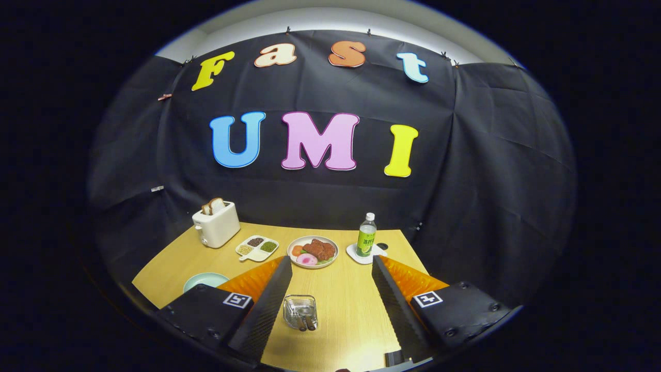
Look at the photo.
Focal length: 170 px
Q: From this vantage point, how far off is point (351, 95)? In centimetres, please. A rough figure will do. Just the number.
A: 68
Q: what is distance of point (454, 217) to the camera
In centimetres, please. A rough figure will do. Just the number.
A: 79
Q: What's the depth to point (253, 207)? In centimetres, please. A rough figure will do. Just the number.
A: 85
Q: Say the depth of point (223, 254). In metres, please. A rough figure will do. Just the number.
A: 0.54
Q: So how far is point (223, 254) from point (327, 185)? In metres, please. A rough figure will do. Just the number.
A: 0.61
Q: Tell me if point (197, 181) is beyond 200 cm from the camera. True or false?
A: False.
